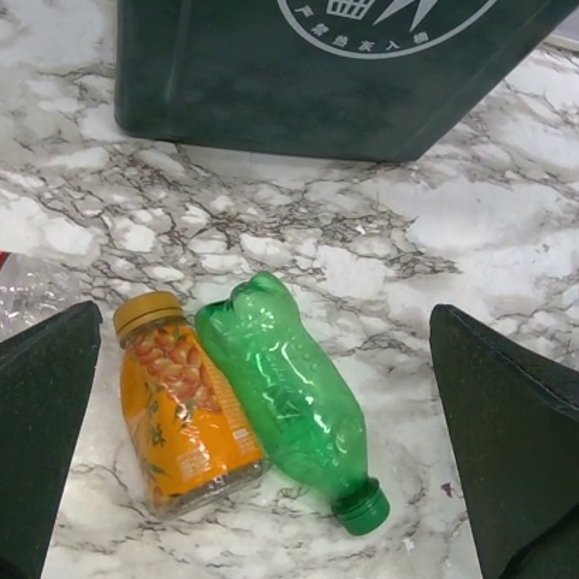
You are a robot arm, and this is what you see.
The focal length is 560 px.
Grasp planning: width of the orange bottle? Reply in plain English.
Approximately 5.8 centimetres.
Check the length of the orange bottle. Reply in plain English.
Best guess, 11.4 centimetres.
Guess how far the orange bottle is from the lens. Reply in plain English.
27.2 centimetres or so.
